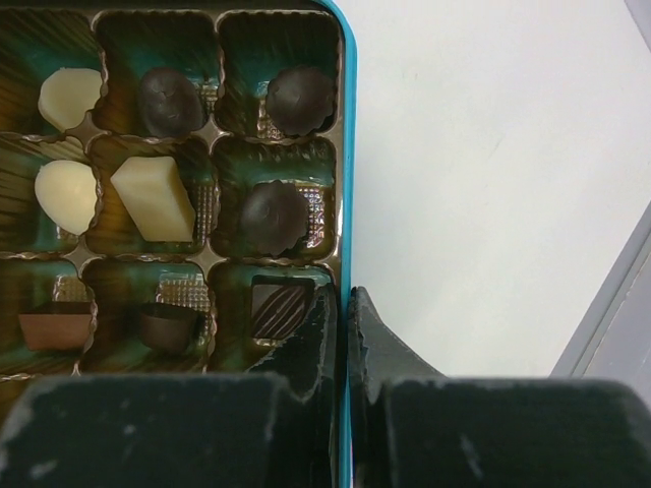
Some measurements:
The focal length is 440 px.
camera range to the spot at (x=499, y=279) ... 33.9 cm
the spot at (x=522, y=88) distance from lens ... 36.0 cm
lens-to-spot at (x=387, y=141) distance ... 30.2 cm
